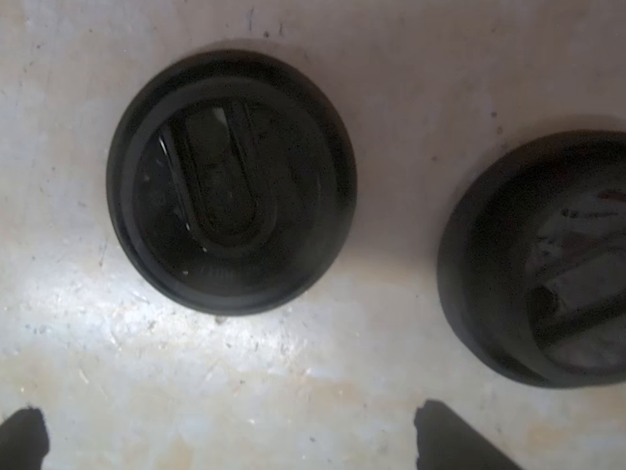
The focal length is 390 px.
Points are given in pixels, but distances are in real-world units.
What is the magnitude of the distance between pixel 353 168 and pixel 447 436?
0.259 feet

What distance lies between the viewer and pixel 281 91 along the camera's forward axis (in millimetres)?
122

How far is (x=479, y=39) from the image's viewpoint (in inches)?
5.70

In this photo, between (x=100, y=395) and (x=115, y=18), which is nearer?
(x=115, y=18)

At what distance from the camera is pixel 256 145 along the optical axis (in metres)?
0.125

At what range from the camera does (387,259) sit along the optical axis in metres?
0.159

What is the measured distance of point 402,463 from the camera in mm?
183

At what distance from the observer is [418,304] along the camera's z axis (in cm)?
16.6

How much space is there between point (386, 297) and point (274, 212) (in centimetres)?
5.9

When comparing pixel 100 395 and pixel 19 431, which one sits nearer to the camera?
pixel 19 431

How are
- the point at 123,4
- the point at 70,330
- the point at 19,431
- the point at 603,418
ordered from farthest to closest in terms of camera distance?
the point at 603,418 > the point at 70,330 > the point at 123,4 > the point at 19,431

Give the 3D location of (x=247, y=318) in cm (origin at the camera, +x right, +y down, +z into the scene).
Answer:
(-2.7, 3.1, 15.6)

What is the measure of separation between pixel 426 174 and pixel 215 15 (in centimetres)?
9.2

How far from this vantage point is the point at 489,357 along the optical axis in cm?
16.4

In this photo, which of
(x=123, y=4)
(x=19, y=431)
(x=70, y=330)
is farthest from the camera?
(x=70, y=330)

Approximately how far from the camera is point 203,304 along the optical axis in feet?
0.446

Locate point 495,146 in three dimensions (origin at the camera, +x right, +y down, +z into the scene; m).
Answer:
(0.062, -0.030, 0.155)

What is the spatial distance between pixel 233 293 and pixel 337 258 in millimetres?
43

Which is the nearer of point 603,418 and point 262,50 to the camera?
point 262,50

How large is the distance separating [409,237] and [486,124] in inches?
1.77

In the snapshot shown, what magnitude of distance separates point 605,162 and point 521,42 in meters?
0.045

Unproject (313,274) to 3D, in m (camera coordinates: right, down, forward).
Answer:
(-0.001, 0.013, 0.143)

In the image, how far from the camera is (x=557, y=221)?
0.474 ft
